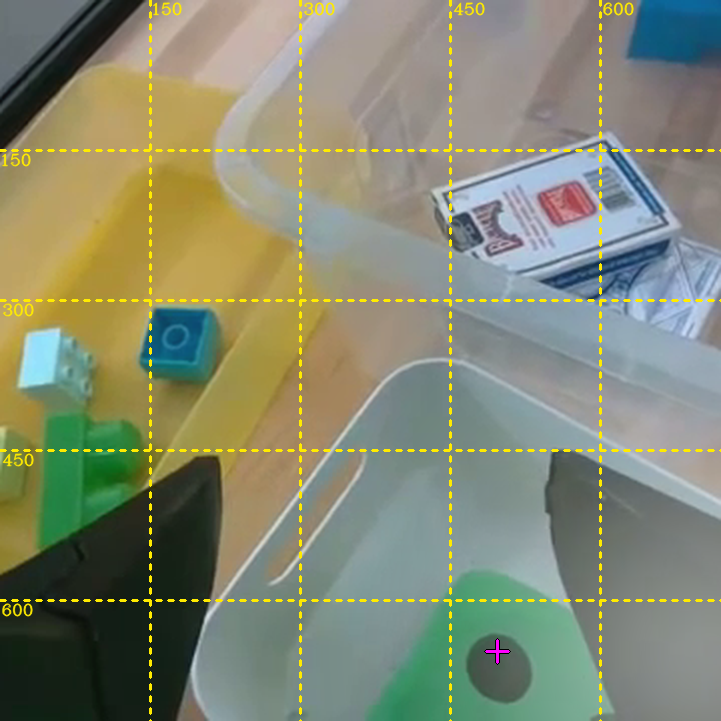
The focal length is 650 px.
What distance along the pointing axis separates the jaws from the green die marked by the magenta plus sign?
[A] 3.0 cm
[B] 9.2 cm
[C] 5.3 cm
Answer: C
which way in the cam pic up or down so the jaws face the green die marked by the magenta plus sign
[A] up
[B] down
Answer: B
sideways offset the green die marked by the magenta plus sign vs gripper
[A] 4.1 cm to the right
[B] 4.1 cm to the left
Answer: A
